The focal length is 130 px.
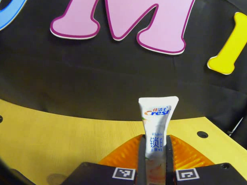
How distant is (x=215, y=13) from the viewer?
0.25 meters

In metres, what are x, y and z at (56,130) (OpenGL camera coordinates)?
(-0.245, -0.156, -0.396)

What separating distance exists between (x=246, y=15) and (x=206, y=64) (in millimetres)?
319

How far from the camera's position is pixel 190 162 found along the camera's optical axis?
0.249 ft

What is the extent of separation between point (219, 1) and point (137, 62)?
365 mm

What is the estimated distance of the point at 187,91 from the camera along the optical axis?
431 mm

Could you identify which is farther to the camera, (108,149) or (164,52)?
(108,149)

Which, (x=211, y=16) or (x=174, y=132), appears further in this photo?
(x=174, y=132)

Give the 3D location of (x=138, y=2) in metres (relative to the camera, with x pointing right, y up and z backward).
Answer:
(0.021, 0.242, -0.235)

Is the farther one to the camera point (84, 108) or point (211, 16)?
point (84, 108)

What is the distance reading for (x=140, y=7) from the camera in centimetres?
24.3

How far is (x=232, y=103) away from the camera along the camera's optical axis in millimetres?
510

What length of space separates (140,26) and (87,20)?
0.13 metres

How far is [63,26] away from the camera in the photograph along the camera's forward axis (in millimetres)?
248

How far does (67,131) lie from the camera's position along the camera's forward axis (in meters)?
0.41

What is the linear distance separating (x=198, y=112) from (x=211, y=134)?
140 mm

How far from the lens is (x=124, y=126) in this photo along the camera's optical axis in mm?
495

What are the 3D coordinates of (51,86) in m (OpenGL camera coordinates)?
(-0.230, 0.014, -0.359)

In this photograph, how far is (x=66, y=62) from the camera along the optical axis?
315 mm

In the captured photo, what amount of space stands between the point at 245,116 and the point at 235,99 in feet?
0.60

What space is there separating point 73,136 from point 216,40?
0.61m
